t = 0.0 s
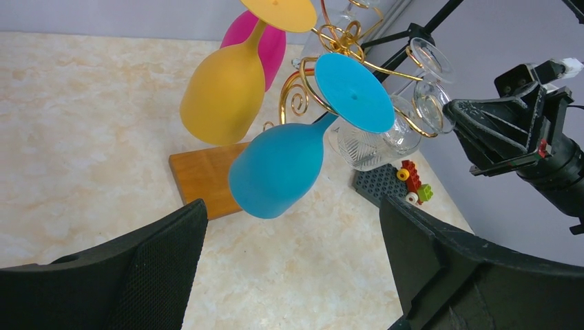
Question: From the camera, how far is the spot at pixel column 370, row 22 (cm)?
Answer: 91.7

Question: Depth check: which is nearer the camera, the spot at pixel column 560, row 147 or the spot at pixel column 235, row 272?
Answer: spot at pixel column 560, row 147

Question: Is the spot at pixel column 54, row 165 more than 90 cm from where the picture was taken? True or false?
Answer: False.

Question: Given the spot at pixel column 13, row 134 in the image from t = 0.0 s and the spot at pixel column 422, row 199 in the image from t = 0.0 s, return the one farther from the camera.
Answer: spot at pixel column 422, row 199 in the image from t = 0.0 s

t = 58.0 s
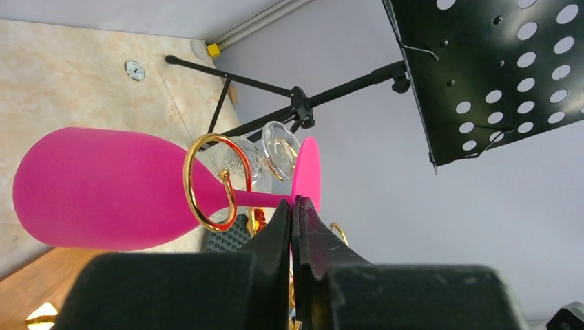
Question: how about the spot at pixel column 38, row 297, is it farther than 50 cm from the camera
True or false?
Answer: False.

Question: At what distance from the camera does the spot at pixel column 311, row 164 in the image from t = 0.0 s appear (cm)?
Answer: 27.4

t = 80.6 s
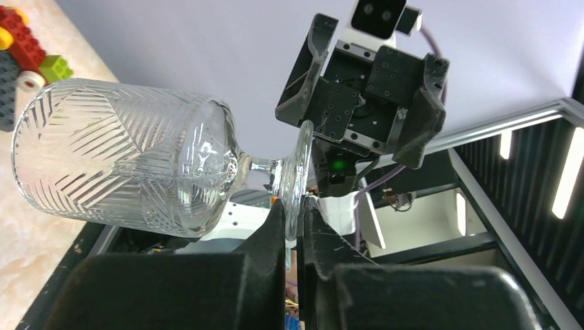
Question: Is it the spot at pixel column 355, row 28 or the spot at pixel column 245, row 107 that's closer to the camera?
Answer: spot at pixel column 355, row 28

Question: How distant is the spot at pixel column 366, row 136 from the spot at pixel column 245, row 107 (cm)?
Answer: 50.9

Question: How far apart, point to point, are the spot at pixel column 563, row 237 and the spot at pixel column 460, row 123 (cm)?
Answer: 283.2

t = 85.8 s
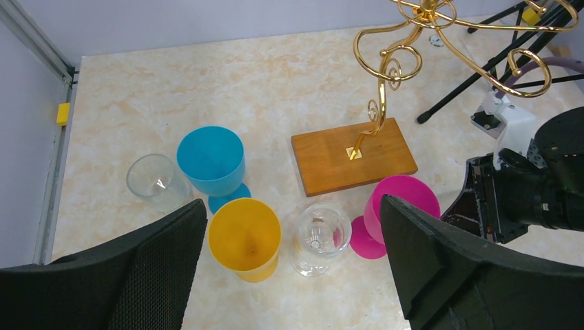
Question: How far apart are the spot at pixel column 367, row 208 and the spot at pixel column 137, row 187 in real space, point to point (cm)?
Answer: 32.2

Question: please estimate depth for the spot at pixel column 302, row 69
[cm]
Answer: 66.8

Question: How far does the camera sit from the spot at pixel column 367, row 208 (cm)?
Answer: 37.9

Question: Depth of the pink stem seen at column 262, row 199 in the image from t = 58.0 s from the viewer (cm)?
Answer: 15.9

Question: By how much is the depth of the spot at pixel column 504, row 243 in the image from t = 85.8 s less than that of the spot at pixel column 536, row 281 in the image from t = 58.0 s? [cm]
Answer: 44.0

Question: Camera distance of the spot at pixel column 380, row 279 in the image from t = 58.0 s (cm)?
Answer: 3.2

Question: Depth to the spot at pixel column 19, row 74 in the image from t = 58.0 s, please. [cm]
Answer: 38.3

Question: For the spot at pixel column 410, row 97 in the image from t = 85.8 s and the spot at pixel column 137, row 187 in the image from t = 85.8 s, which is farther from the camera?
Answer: spot at pixel column 410, row 97 in the image from t = 85.8 s

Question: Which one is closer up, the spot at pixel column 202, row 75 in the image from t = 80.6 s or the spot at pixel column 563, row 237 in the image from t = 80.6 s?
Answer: spot at pixel column 202, row 75 in the image from t = 80.6 s

